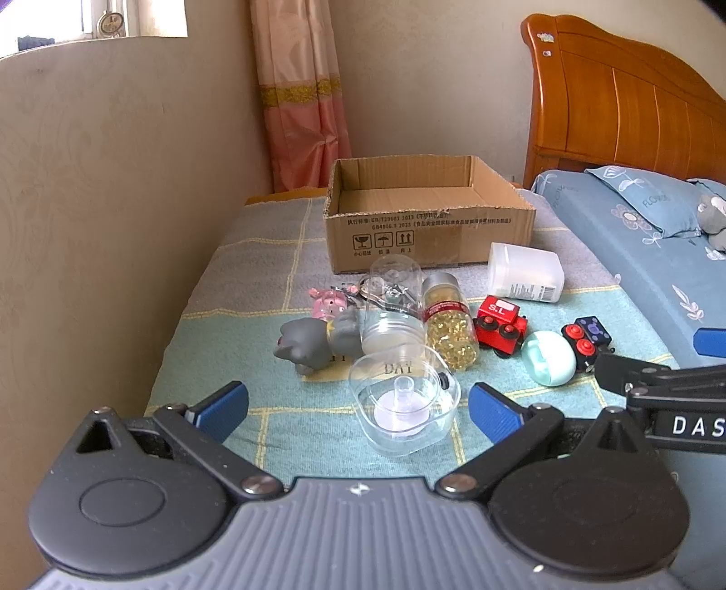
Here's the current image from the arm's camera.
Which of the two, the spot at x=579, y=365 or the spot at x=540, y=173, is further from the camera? That's the spot at x=540, y=173.
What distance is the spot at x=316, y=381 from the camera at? Depth: 292 millimeters.
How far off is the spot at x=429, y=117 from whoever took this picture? Roughly 1109 millimeters.
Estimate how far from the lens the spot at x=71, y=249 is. It's 252 millimeters away.
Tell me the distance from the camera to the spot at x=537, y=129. About 948 millimeters from the camera.
